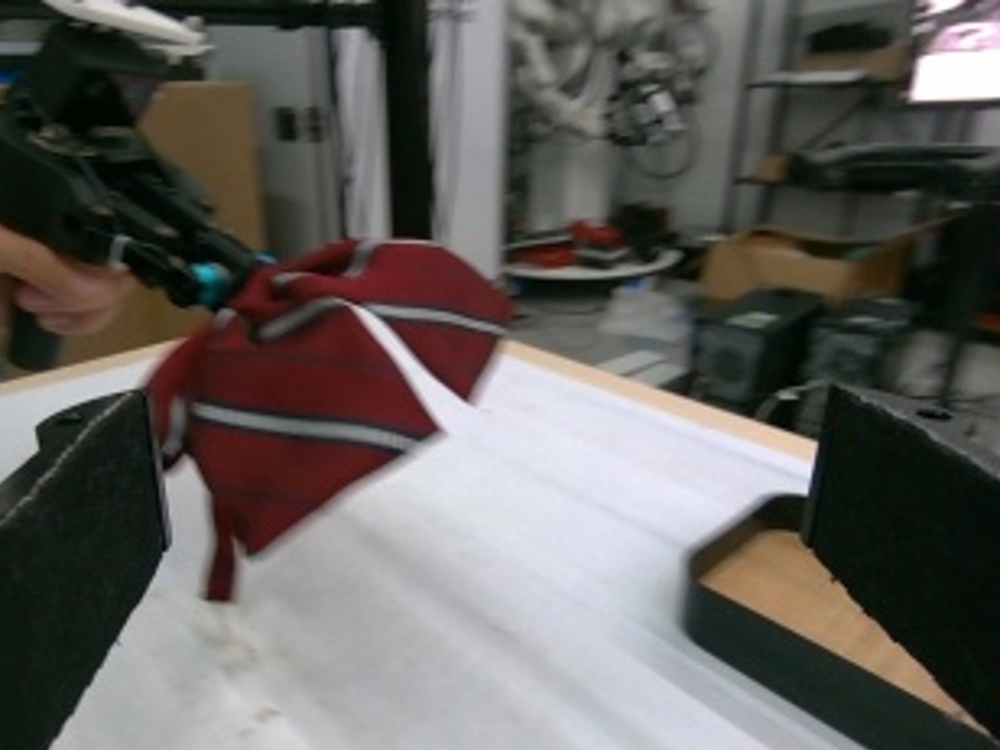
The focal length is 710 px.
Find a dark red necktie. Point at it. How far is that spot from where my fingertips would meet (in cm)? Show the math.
Where the fingertips would meet: pixel (464, 429), depth ≈ 11.2 cm
Dark red necktie: pixel (290, 413), depth ≈ 21.6 cm
Ahead = object depth − fingertip depth = 21.6 − 11.2 = 10.4 cm
Right of the fingertips ≈ -4.5 cm
Down from the fingertips ≈ 0.1 cm
Distance = √(ahead² + right² + down²) = √(10.4² + (-4.5)² + 0.1²) = 11.3 cm
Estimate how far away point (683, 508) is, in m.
0.38
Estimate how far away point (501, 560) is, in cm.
34.8
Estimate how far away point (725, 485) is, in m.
0.40
